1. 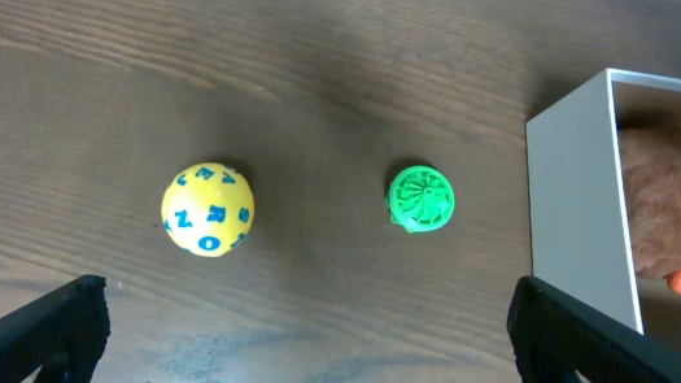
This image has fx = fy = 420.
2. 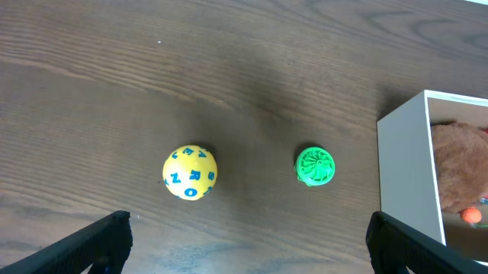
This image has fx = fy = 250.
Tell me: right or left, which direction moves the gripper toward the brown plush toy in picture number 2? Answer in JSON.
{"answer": "right"}
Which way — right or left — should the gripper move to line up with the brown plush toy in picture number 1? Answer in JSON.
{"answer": "right"}
